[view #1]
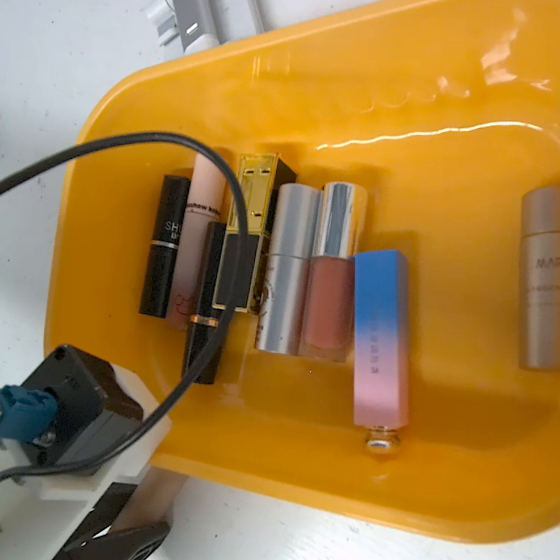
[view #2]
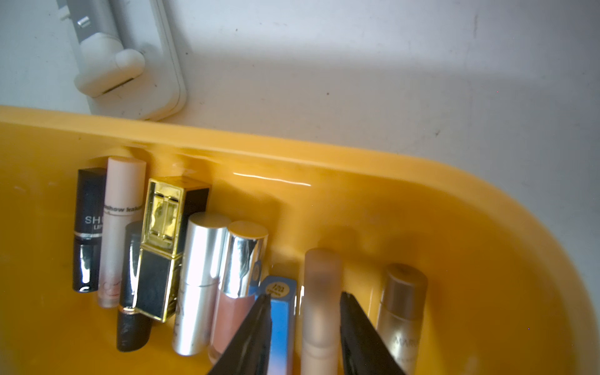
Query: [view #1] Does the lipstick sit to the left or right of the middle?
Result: right
